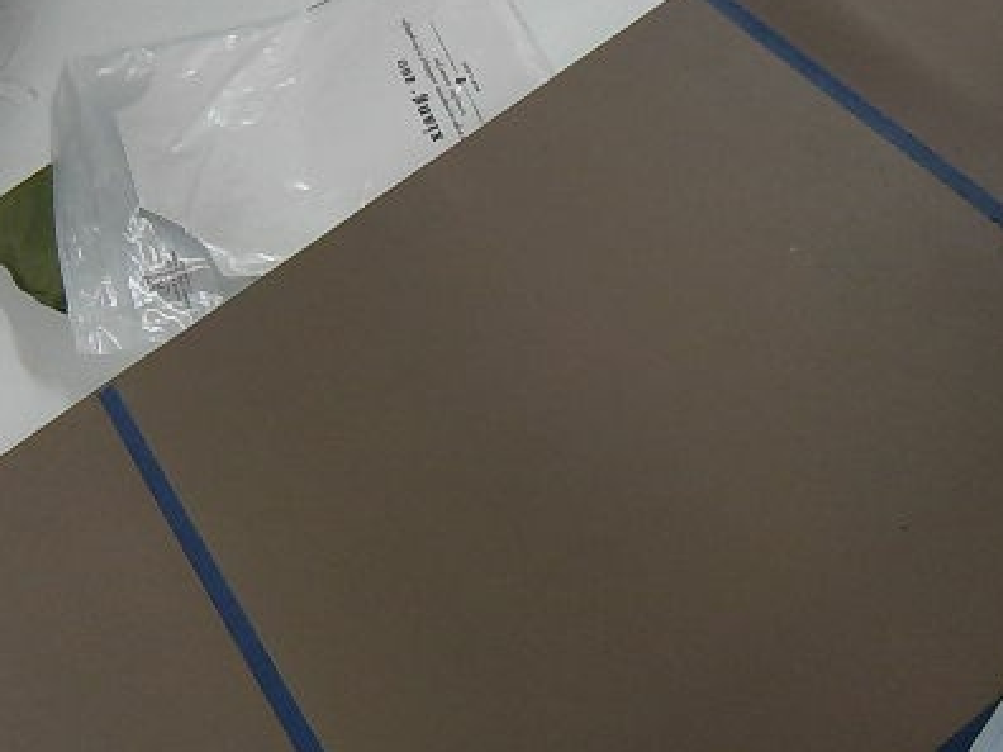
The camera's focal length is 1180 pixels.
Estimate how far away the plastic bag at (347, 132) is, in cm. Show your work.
Real size ≈ 34.2 cm
Edges: (55, 219), (546, 74)
Apparent size = √((546 − 55)² + (219 − 74)²) = 512 px
Depth = focal length × real size ÷ apparent size = 1180 × 34.2 ÷ 512 = 78.8 cm
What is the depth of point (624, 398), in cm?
55.9
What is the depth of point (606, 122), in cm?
64.3
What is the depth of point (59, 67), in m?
0.921
